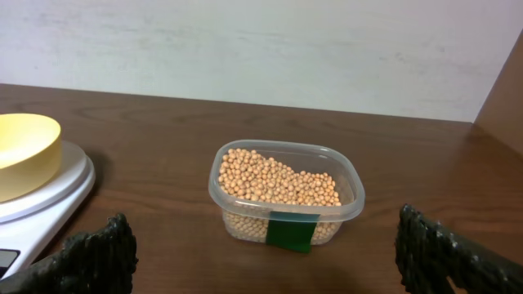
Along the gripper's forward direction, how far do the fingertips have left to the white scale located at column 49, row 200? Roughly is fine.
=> 0.15 meters.
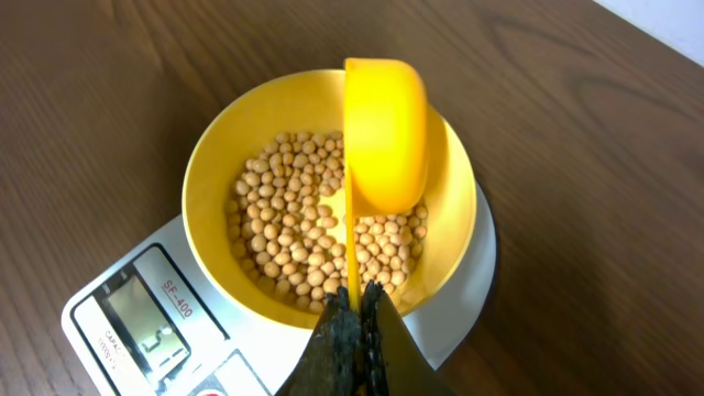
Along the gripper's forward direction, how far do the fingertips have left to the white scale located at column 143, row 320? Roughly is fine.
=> 0.06 meters.
